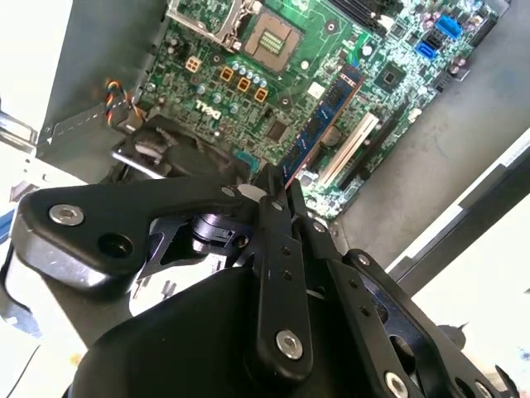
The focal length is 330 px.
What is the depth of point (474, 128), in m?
0.25
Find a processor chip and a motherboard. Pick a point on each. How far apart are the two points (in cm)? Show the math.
Processor chip: at (273, 41), depth ≈ 29.3 cm
Motherboard: at (310, 87), depth ≈ 31.1 cm
Offset across the image ≈ 5.0 cm
Depth offset = 31.1 − 29.3 = 1.8 cm
Straight-line distance = √(offset across the image² + depth offset²) = √(5.0² + 1.8²) = 5.3 cm
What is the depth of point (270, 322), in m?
0.07
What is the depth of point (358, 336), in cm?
7.1
